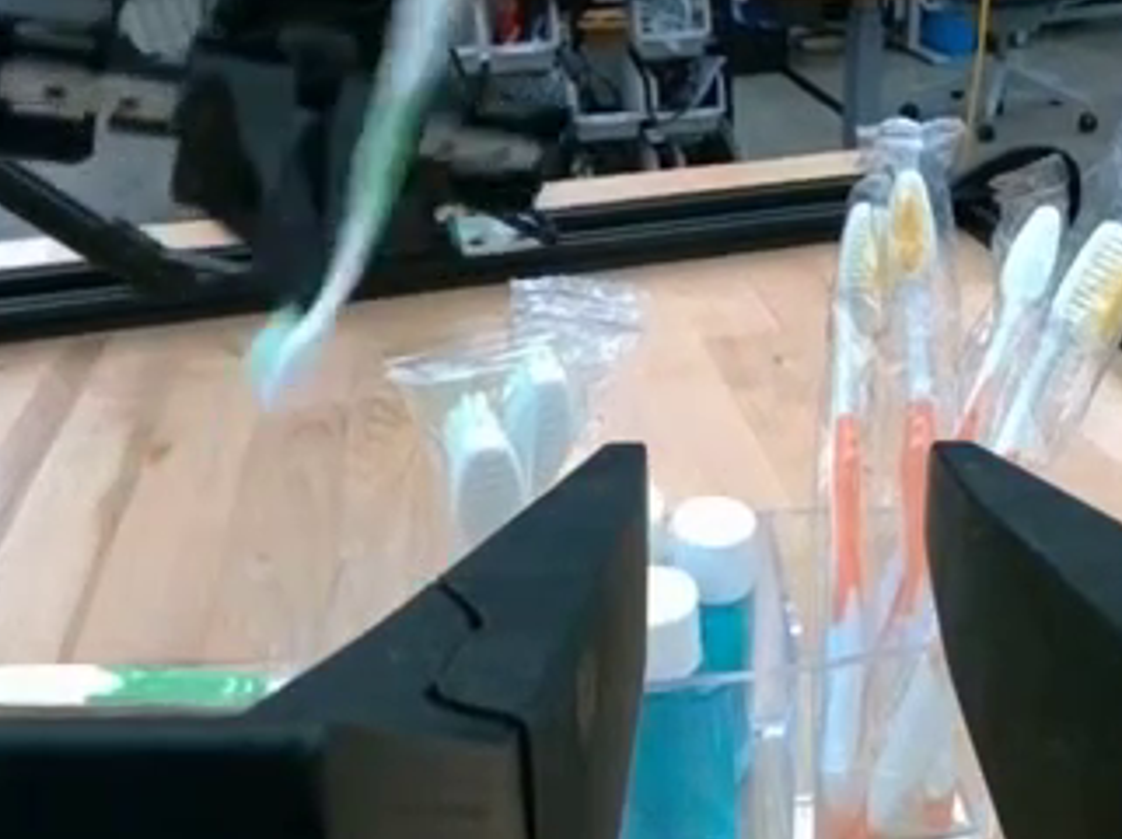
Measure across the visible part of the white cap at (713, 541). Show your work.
Real span ≈ 2.9 cm
Edge pixels: (713, 498), (713, 603)
Apparent span = 603 - 498 = 105 px
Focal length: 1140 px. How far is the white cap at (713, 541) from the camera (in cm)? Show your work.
Distance from the camera = focal length · real span / apparent span = 1140 · 2.9 / 105 = 31.5 cm
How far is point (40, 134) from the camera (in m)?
0.344
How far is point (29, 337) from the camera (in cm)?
64.7
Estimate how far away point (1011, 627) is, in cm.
8.5
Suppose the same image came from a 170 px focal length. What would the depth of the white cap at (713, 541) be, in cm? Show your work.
Distance from the camera = focal length · real span / apparent span = 170 · 2.9 / 105 = 4.7 cm
